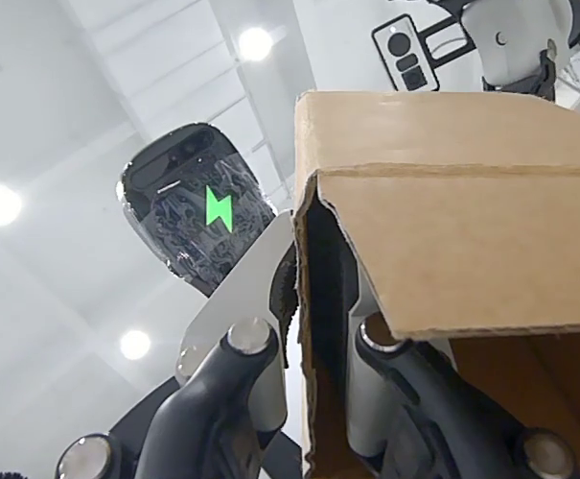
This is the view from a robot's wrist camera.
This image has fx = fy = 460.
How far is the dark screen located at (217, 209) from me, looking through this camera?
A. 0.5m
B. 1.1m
A.
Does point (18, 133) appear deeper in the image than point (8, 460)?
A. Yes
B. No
B.
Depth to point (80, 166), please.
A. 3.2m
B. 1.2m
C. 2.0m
A.
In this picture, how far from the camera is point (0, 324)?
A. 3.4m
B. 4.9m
A.
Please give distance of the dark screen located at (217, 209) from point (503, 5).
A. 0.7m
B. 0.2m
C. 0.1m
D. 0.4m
D.
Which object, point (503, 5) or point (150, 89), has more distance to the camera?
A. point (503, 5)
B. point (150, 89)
B.
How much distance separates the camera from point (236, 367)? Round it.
0.1m.
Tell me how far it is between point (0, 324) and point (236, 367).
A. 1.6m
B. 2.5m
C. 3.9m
C.
